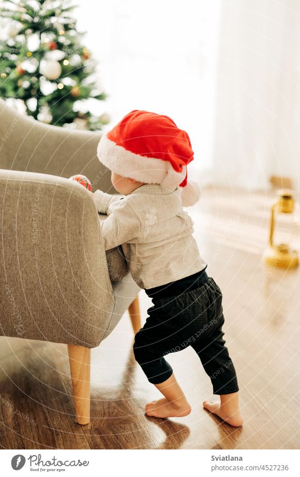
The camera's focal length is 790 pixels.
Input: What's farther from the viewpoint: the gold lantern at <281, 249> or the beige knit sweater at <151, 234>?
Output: It would be the gold lantern.
